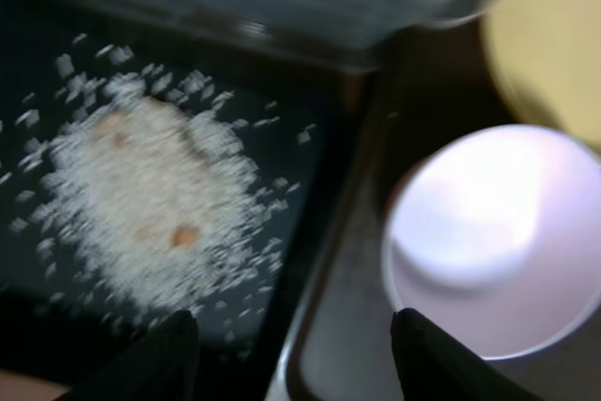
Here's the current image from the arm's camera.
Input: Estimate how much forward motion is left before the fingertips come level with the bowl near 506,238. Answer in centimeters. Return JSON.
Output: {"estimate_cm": 12.0}
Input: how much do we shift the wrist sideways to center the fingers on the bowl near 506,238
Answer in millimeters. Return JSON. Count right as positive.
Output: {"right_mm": 134}
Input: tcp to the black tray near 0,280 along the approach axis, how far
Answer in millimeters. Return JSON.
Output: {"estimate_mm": 101}
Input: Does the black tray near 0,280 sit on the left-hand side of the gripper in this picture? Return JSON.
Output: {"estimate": true}
